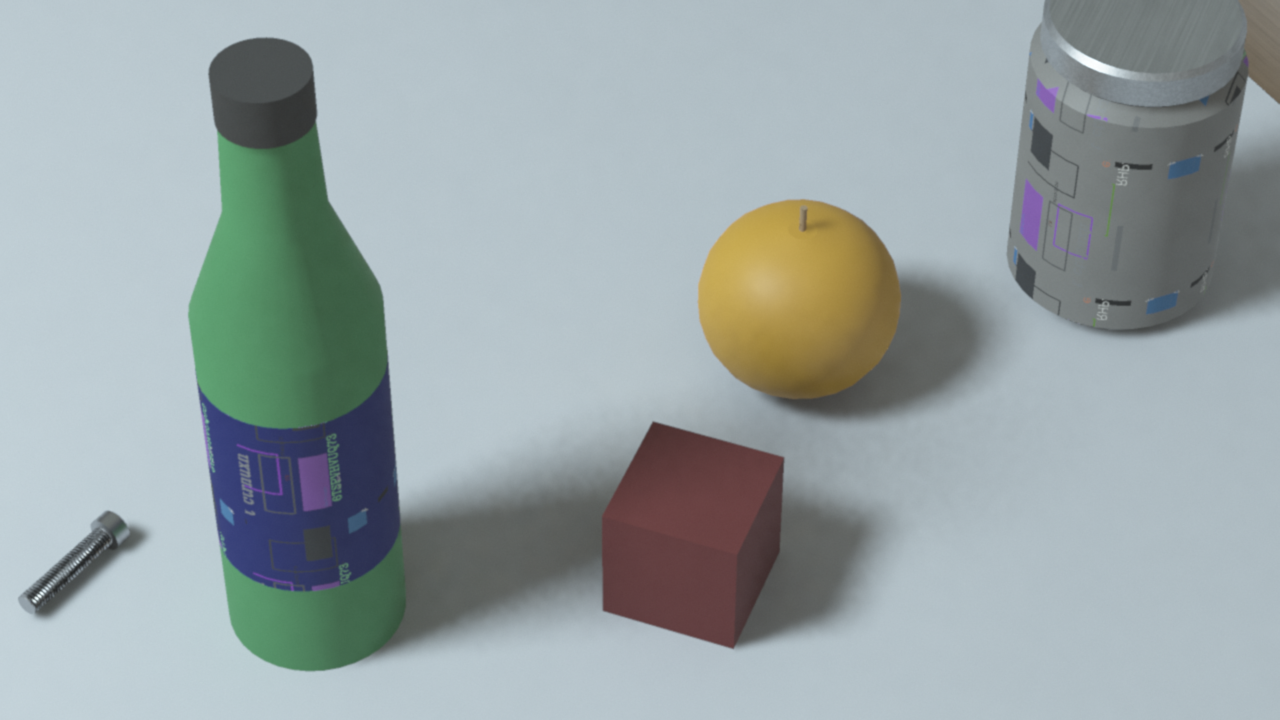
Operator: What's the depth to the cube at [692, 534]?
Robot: Relative to the camera, the cube at [692, 534] sits at a depth of 100.3 centimeters.
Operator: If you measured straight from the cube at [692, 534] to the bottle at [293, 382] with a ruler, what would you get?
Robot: distance from the cube at [692, 534] to the bottle at [293, 382] is roughly 15.1 centimeters
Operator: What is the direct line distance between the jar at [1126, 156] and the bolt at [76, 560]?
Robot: The straight-line distance between the jar at [1126, 156] and the bolt at [76, 560] is 38.8 centimeters.
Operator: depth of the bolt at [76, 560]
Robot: The bolt at [76, 560] sits 104.5 centimeters from the camera.
